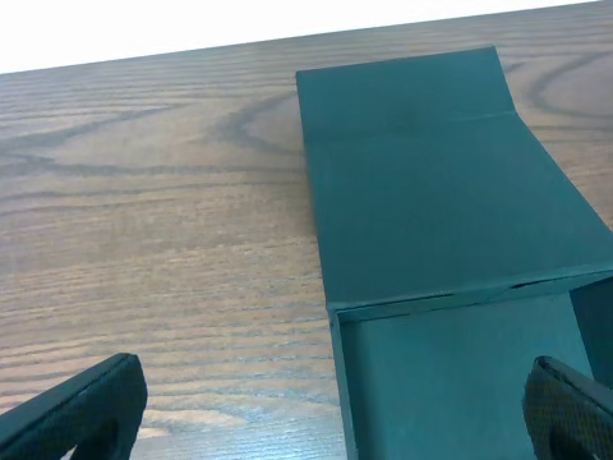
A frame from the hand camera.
For this photo, is the point at (484, 205) or the point at (517, 19) closer to the camera?
The point at (484, 205).
What is the distance between the camera and the point at (270, 157)? Answer in cm.
38.5 cm.
what depth is the point at (395, 136) at
Answer in cm.
37.3 cm.
Give an estimate of the distance between the point at (456, 312) and the point at (589, 166). Answer in cm.
18.5 cm.
Which one's further back, the point at (100, 45) or the point at (589, 166)?
The point at (100, 45).
Distance of the point at (456, 312) from the lens? Answer in cm.
32.9 cm.
